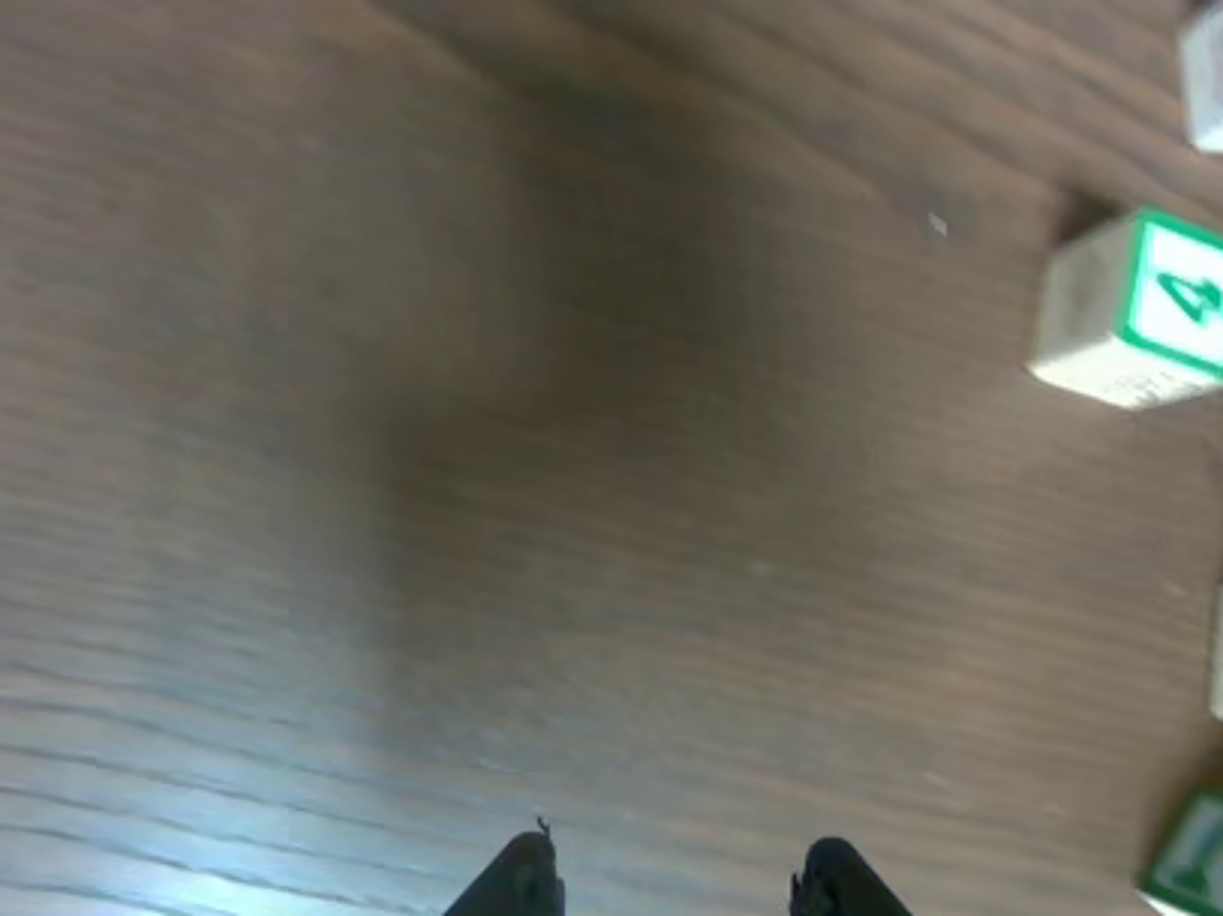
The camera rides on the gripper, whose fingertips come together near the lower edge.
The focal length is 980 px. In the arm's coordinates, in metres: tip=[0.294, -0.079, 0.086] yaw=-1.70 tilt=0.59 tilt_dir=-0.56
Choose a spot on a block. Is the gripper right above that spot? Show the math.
Block: at (1149, 283)
Going straight down, the gripper lands at: (539, 753)
Error right in the picture ~ 0.113 m
Error up in the picture ~ 0.093 m
Picture right, in the arm's axes = (cos(yaw), sin(yaw)) = (cos(-1.70), sin(-1.70)) = (-0.129, -0.992)
Picture up, in the arm's axes = (-sin(yaw), cos(yaw)) = (0.992, -0.129)
Move = error right * picture right + error up * picture up = 0.113 * (-0.129, -0.992) + 0.093 * (0.992, -0.129) = (0.078, -0.124) m
New position = tip + move = (0.294, -0.079) + (0.078, -0.124) = (0.372, -0.203) m
Length of the move = sqrt(0.078**2 + (-0.124)**2) = 0.146 m
Lined up (within 0.02 m)? 0.146 >= 0.02, so no
